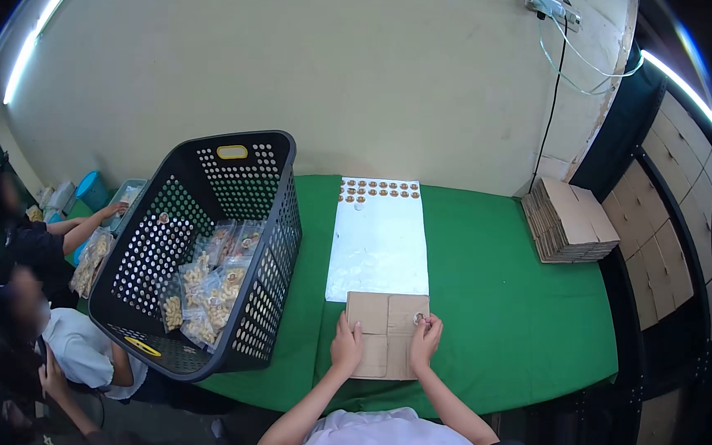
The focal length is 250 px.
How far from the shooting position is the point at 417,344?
0.462 meters

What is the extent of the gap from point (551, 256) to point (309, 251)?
2.897 ft

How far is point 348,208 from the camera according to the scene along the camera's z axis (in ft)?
2.872

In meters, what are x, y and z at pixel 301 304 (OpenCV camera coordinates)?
(-0.150, 0.225, 0.662)

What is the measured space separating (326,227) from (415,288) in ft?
1.122

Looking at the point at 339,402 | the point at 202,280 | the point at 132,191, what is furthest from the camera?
the point at 132,191

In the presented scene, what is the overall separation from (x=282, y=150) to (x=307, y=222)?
0.297m

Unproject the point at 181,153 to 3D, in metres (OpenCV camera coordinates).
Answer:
(-0.508, -0.210, 0.596)

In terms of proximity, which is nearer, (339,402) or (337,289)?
(339,402)

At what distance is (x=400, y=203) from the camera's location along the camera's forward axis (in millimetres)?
898

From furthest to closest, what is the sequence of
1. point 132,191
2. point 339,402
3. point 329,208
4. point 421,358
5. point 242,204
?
1. point 132,191
2. point 329,208
3. point 242,204
4. point 339,402
5. point 421,358

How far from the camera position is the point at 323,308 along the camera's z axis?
2.174 ft

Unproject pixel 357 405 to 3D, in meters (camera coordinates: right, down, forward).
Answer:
(0.008, 0.444, 0.503)

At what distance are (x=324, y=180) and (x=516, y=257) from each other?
775mm

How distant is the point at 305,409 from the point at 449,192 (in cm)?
87.1

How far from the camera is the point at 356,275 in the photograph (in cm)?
73.1

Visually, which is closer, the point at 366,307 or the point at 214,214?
the point at 366,307

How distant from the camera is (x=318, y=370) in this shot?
0.555m

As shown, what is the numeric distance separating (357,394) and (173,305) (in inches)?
22.58

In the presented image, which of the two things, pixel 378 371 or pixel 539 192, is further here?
pixel 539 192

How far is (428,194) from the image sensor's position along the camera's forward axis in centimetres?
93.0

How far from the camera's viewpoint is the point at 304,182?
0.937 metres

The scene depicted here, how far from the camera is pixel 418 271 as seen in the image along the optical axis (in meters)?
0.749
